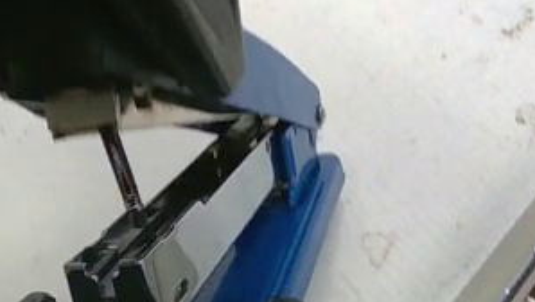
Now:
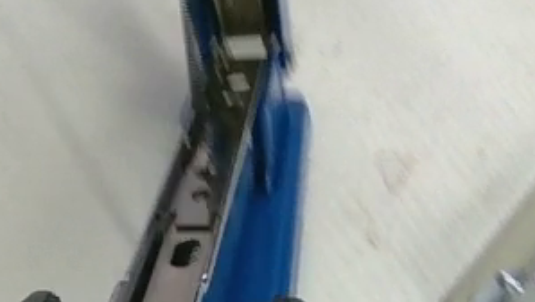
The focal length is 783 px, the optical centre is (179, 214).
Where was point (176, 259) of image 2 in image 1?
moved
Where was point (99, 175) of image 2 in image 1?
hidden
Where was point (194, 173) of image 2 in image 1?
moved
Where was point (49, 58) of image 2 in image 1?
[54, 171]
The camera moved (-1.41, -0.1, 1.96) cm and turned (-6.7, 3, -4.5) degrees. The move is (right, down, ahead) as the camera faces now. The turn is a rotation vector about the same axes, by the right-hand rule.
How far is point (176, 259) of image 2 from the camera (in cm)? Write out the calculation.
Same point in image 1: it moved, so can't triangulate
Depth ≈ 16.0 cm
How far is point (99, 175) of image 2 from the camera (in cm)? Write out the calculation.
Same point in image 1: hidden, so can't triangulate
Depth ≈ 22.9 cm
